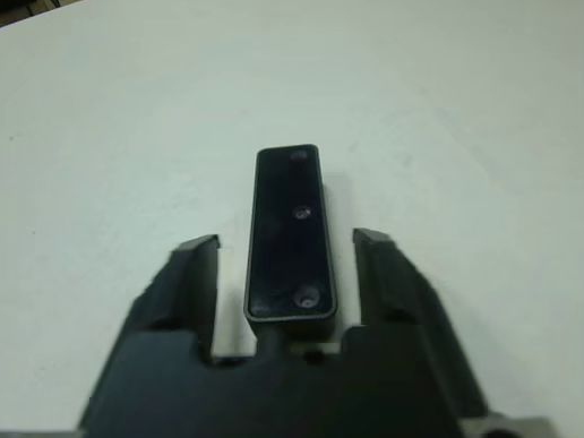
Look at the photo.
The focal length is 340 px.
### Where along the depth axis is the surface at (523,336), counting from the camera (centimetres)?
11.9 cm.

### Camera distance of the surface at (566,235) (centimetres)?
14.8 cm.

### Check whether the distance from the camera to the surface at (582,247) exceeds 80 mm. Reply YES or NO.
YES.

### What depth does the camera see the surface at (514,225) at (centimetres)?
15.3 cm.

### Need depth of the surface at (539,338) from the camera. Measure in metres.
0.118 m.

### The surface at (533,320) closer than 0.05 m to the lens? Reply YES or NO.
NO.

